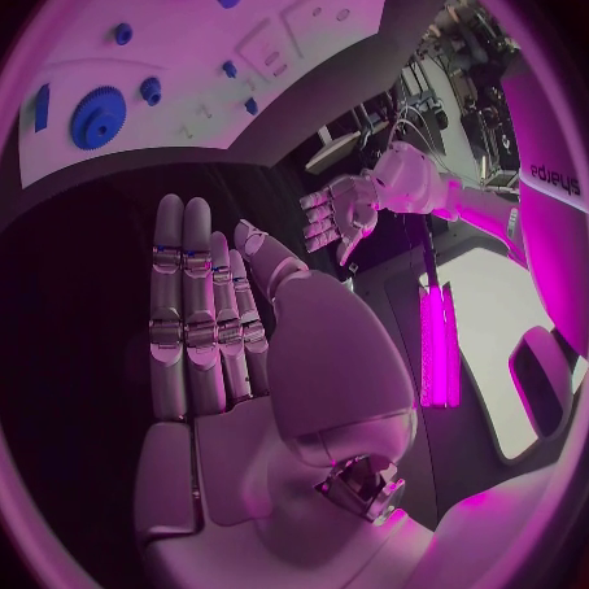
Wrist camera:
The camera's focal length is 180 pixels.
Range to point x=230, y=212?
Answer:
747 millimeters.
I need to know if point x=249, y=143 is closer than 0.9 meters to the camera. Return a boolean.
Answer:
True
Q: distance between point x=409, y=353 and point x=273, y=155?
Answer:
1781 millimeters.
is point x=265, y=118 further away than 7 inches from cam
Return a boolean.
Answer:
True
